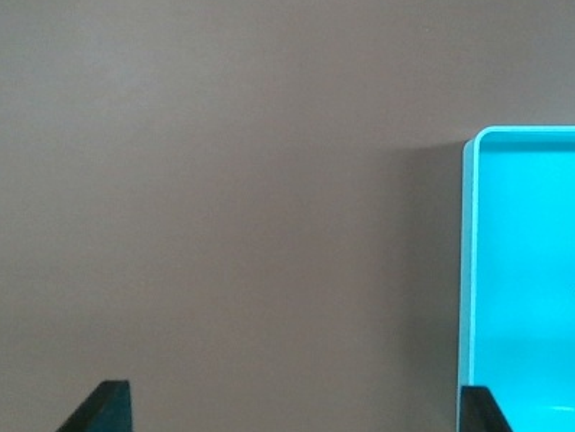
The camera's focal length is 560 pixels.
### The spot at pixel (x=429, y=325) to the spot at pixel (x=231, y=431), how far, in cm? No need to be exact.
Estimated: 23 cm.

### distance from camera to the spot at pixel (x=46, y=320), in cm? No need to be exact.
Roughly 59 cm.

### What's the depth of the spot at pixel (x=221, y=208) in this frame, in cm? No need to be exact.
It's roughly 55 cm from the lens.

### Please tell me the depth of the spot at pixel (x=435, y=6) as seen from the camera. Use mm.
Depth: 499 mm.

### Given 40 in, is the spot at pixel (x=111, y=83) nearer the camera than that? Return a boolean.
True

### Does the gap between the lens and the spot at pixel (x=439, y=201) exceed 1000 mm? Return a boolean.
False

